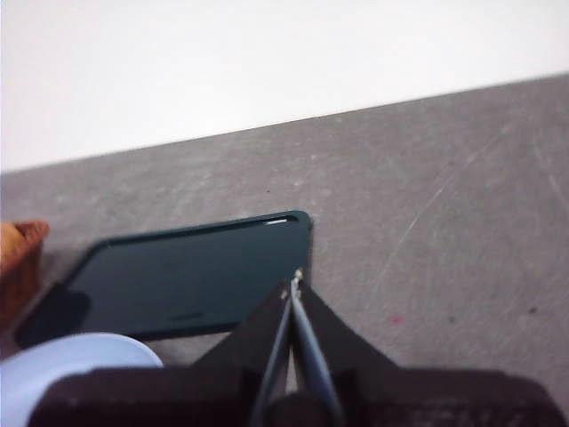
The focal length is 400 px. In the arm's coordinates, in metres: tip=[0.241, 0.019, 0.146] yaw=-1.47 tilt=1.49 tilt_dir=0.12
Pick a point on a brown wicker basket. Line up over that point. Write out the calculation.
Brown wicker basket: at (20, 269)
Spot straight below the gripper: below the picture
Error right in the picture ≈ -0.281 m
Error up in the picture ≈ 0.225 m
Picture right, in the arm's axes = (cos(yaw), sin(yaw)) = (cos(-1.47), sin(-1.47)) = (0.101, -0.995)
Picture up, in the arm's axes = (-sin(yaw), cos(yaw)) = (0.995, 0.101)
Move = error right · picture right + error up · picture up = -0.281 · (0.101, -0.995) + 0.225 · (0.995, 0.101) = (0.195, 0.302) m
Target = tip + move = (0.241, 0.019) + (0.195, 0.302) = (0.436, 0.321) m
Length of the move = √(0.195² + 0.302²) = 0.359 m
Lined up already (within 0.02 m)? 0.359 ≥ 0.02, so no
